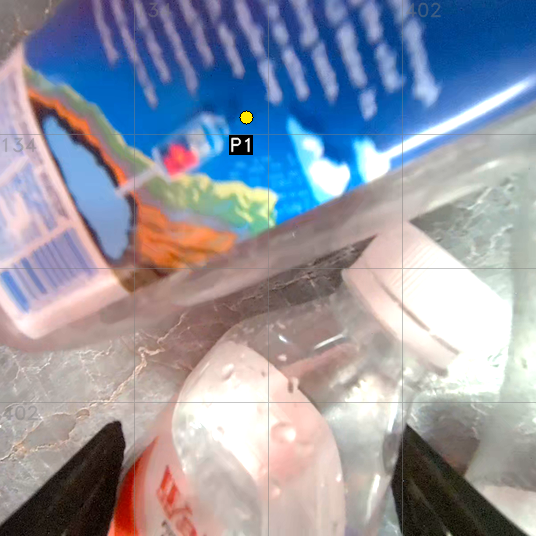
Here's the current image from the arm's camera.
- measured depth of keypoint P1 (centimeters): 4
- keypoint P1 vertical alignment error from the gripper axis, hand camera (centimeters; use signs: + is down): -9
